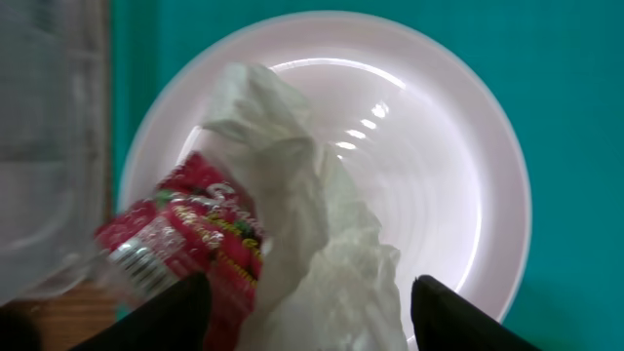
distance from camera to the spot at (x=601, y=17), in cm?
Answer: The depth is 17.1 cm.
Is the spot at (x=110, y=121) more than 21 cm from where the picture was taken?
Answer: No.
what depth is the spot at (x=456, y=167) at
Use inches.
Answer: Looks like 6.4 in.
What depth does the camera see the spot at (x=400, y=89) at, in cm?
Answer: Its depth is about 15.7 cm.
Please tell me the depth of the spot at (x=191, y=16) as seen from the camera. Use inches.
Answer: I'd say 6.4 in.
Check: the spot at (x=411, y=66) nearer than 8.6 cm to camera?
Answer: No.
